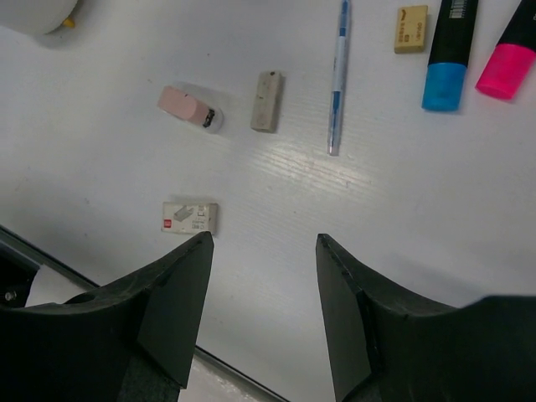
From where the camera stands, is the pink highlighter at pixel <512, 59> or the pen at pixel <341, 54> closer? pink highlighter
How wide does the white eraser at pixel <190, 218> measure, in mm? 29
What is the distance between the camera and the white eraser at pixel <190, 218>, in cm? 31.6
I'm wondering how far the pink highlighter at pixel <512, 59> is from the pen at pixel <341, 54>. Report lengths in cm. 12.5
